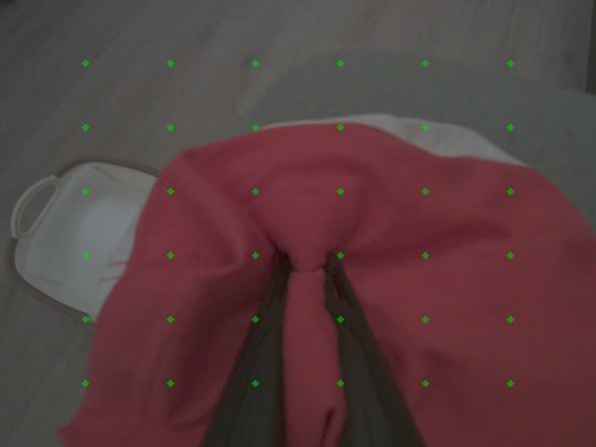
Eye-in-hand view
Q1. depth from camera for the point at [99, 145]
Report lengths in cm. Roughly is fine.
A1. approx. 74 cm

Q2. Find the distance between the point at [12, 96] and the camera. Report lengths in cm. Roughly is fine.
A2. approx. 85 cm

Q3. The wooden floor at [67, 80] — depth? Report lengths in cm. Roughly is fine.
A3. approx. 84 cm

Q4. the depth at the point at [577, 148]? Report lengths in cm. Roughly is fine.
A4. approx. 19 cm

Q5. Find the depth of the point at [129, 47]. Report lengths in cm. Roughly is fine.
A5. approx. 86 cm

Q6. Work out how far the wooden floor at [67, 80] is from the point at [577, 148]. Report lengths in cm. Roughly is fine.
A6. approx. 109 cm

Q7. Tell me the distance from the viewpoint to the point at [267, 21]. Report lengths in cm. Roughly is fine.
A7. approx. 83 cm

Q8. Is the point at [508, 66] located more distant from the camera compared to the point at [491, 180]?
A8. yes

